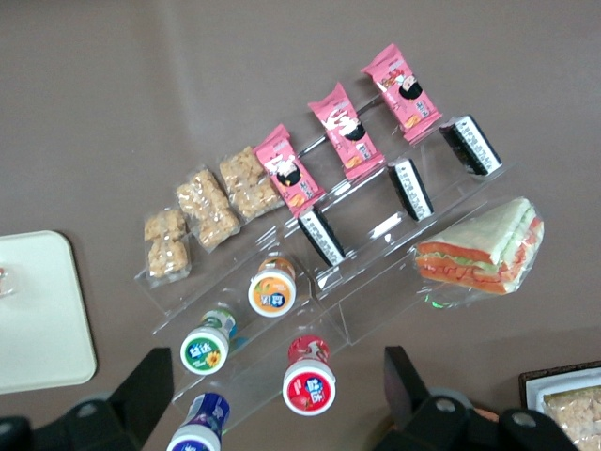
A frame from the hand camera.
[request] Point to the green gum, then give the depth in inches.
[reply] (206,348), 17.0 inches
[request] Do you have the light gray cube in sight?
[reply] No
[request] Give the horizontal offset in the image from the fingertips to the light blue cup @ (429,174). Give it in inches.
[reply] Light blue cup not found
